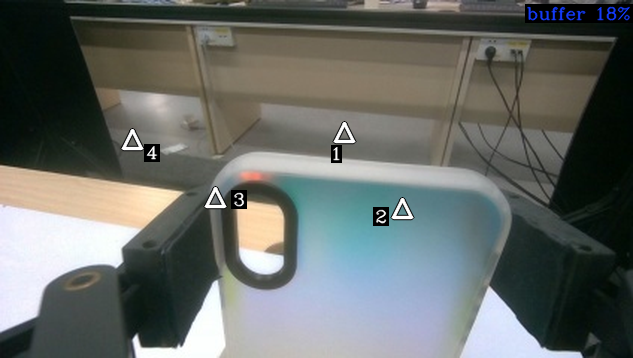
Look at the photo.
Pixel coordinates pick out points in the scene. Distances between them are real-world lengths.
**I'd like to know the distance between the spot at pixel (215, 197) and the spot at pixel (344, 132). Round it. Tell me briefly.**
Around 2.05 metres.

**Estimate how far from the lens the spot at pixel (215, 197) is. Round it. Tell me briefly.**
Close to 0.08 metres.

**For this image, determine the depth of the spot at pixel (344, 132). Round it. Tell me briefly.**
2.09 metres.

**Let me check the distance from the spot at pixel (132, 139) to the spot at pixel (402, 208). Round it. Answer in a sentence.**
They're about 2.26 metres apart.

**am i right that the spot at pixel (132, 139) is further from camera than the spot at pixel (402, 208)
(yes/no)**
Yes.

